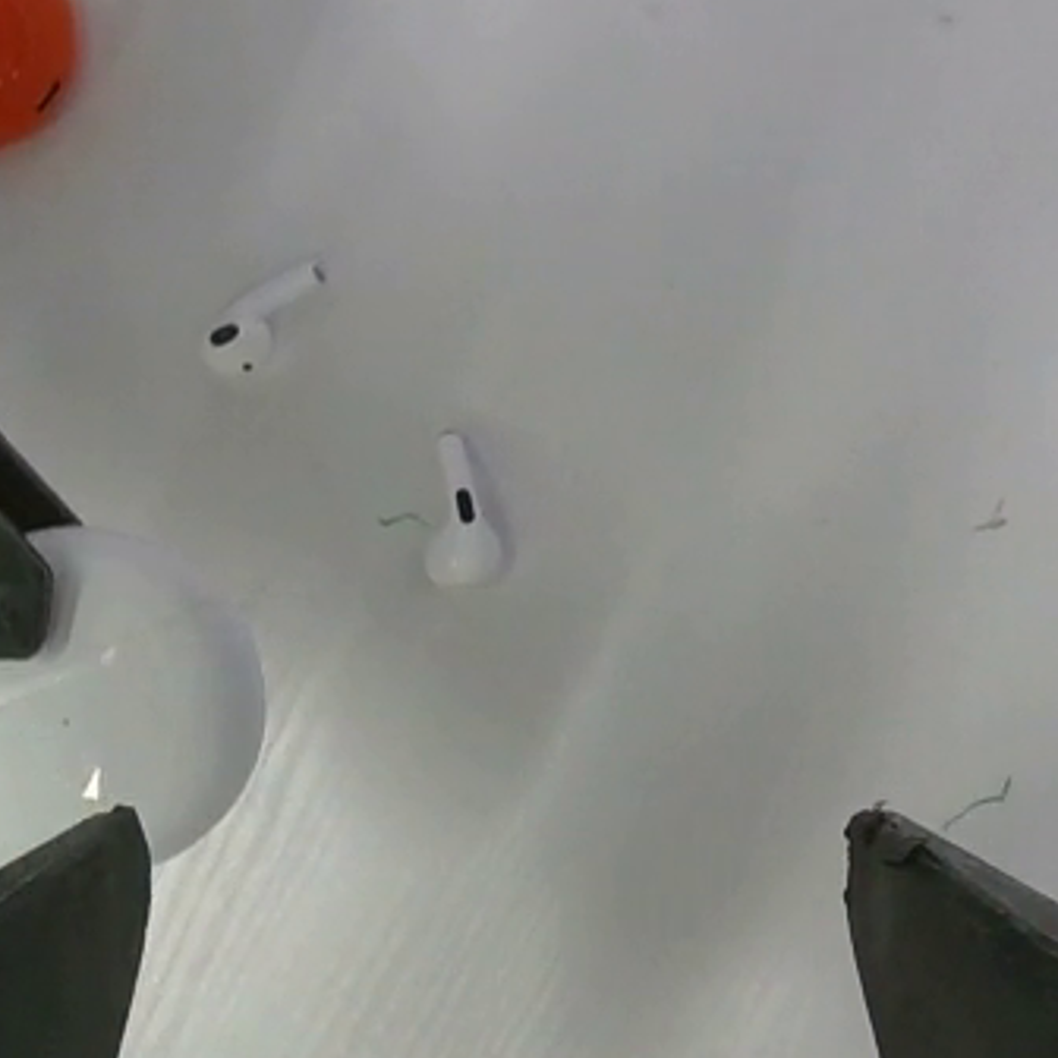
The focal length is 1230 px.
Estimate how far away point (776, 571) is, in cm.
25.9
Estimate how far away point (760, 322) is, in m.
0.26
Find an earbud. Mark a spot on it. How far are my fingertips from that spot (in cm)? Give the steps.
Where the fingertips would meet: at (494, 836), depth ~ 14.9 cm
Earbud: at (240, 338), depth ~ 25.7 cm
Forward = object depth - fingertip depth = 25.7 - 14.9 = 10.8 cm
Right of the fingertips ~ -5.5 cm
Down from the fingertips ~ -9.2 cm
Straight-line distance = sqrt(forward**2 + right**2 + down**2) = sqrt(10.8**2 + (-5.5)**2 + (-9.2)**2) = 15.2 cm
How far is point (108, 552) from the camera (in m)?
0.16
